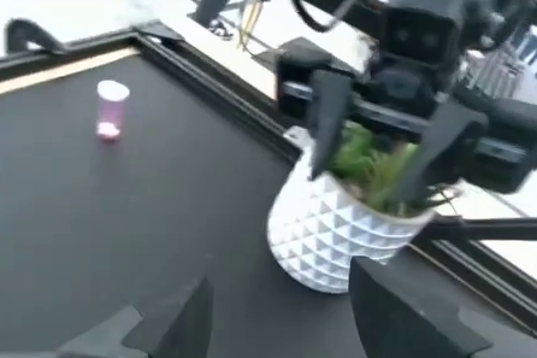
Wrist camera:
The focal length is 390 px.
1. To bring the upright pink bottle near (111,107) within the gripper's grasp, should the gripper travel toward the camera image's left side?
Yes
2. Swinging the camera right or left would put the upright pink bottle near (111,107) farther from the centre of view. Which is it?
Right
